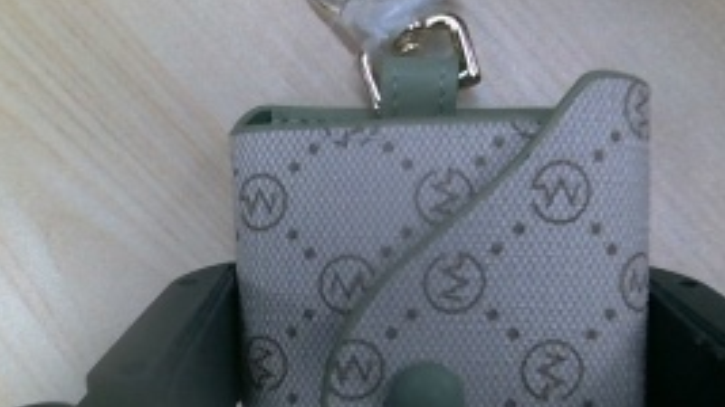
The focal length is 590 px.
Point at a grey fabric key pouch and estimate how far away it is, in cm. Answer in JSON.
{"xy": [443, 231], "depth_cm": 7.9}
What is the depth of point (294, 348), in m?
0.087
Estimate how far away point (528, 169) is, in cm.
7.7
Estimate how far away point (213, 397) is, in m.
0.077
